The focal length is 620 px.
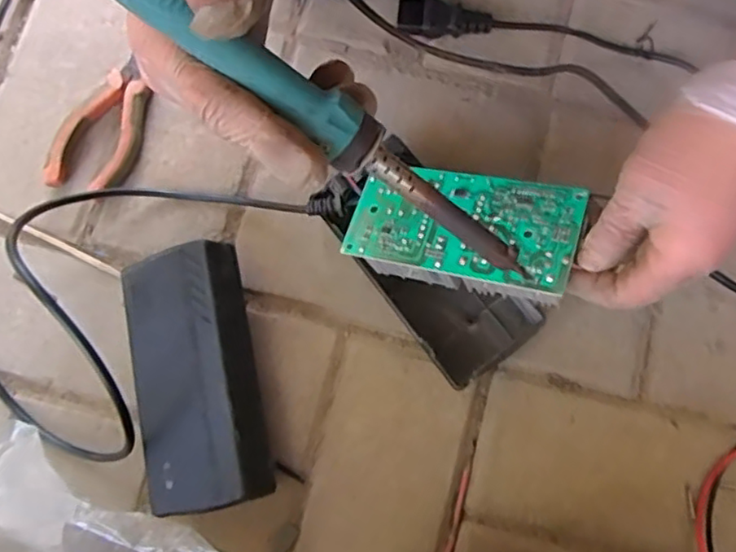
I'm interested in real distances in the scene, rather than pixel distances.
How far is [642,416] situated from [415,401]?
152 mm

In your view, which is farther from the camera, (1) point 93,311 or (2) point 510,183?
(1) point 93,311

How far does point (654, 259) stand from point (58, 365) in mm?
382

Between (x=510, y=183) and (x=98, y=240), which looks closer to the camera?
(x=510, y=183)

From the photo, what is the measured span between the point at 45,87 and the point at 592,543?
0.499 meters

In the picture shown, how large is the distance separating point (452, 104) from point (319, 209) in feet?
0.442

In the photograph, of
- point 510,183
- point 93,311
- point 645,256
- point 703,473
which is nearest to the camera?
point 645,256

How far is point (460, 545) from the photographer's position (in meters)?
0.395

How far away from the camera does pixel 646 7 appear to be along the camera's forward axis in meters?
0.453

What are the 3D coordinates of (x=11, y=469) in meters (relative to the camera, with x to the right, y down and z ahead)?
(-0.194, 0.106, 0.355)

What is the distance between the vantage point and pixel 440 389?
1.371 feet

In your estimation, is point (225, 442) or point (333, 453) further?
point (333, 453)

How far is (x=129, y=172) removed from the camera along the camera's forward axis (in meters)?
0.461

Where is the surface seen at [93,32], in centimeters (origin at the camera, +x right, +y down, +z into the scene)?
(-20.5, -18.3, 48.4)

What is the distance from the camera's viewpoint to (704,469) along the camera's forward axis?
39.2cm

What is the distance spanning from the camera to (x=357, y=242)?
38.0cm

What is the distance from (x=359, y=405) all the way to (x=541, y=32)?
12.10 inches

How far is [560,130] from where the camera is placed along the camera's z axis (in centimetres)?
44.7

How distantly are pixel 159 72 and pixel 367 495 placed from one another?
28.6 cm

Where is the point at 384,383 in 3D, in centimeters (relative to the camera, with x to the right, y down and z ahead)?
(1.2, 7.3, 42.4)

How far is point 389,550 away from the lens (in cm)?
40.1

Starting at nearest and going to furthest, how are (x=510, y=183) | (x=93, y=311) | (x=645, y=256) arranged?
(x=645, y=256), (x=510, y=183), (x=93, y=311)

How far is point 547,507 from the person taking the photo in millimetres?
397
